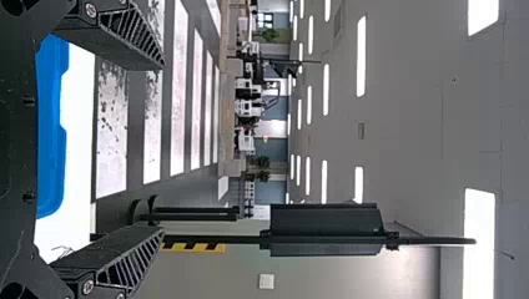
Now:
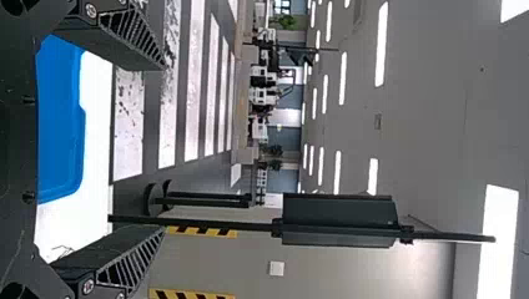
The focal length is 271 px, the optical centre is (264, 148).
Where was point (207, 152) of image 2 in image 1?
[193, 166]
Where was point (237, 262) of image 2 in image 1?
[226, 276]
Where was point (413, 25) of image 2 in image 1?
[390, 38]
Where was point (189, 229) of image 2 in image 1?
[176, 245]
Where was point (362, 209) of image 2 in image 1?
[348, 218]
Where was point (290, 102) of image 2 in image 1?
[275, 114]
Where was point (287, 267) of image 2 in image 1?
[277, 279]
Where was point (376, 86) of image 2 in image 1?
[358, 96]
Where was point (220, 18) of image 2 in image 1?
[203, 32]
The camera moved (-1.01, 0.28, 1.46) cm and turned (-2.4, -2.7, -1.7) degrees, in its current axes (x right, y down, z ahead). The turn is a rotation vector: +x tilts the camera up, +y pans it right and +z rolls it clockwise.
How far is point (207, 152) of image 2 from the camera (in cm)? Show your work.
Match in image 1: (193, 166)
Lens distortion: small
Corrected for the turn = (193, 166) rotated by (2.4, 2.7, 1.7) degrees = (206, 153)
Shift in x = 206 − 207 = -1 px, too small to triangulate
Depth by eye ≈ 439.6 cm
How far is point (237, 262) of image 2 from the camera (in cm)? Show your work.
Match in image 1: (226, 276)
Lens distortion: small
Corrected for the turn = (226, 276) rotated by (2.4, 2.7, 1.7) degrees = (236, 261)
Shift in x = 236 − 237 = -1 px, too small to triangulate
Depth by eye ≈ 238.4 cm
